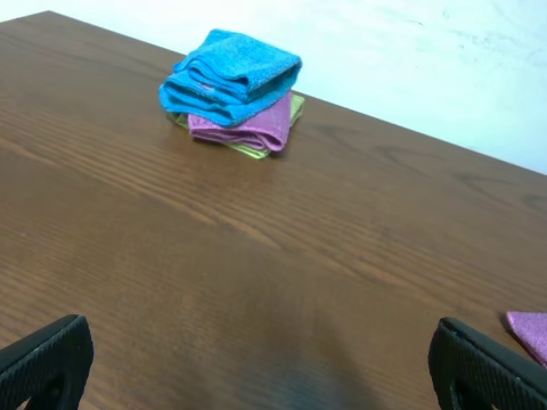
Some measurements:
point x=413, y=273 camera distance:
0.346 meters
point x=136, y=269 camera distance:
0.275 meters
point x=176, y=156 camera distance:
0.393 meters
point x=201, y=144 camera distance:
0.422 meters
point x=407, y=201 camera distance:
0.436 meters
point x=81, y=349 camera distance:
0.091 meters
